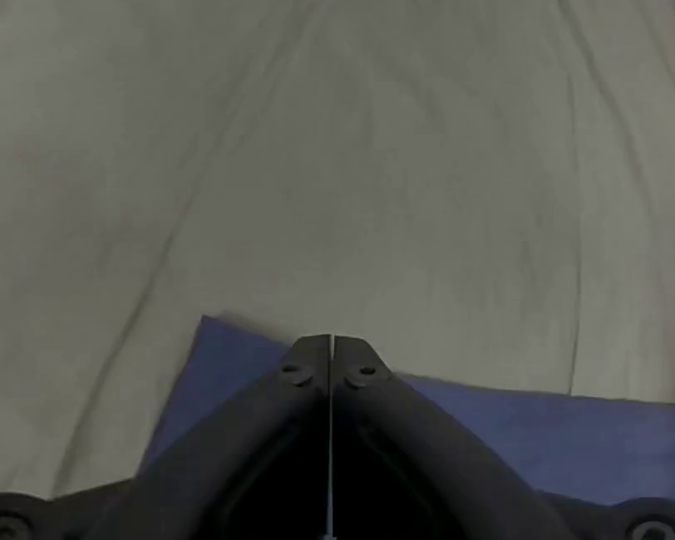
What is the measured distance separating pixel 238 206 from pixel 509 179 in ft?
0.694

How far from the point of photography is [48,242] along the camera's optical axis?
23.7 centimetres

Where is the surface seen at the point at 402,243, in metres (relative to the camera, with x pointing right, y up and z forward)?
(0.042, 0.016, 0.302)

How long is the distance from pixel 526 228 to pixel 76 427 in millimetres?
315

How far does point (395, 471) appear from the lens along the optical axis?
8.0cm

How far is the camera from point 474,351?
28.4 centimetres

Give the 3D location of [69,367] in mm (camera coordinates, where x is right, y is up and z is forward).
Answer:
(-133, -57, 217)

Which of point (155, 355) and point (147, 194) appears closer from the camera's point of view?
point (155, 355)

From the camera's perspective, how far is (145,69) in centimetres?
30.5

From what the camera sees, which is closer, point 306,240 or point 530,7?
point 306,240

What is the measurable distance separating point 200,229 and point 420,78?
23.6cm

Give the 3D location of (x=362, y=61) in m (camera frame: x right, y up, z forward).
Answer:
(0.021, 0.175, 0.368)

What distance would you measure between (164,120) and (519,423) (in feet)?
0.979

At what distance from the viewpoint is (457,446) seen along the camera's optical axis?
75mm

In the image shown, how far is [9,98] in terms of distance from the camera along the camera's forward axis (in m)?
0.262

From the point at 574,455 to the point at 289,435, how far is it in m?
0.260

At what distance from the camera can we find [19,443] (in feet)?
0.634

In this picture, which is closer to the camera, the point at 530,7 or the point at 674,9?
the point at 530,7

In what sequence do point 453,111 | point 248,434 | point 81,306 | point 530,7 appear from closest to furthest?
point 248,434 < point 81,306 < point 453,111 < point 530,7

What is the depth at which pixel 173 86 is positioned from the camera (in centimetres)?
30.5

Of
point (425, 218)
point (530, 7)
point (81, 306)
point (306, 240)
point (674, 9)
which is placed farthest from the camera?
point (674, 9)

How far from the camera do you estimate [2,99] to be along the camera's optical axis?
0.259m

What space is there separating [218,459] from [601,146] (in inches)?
18.16
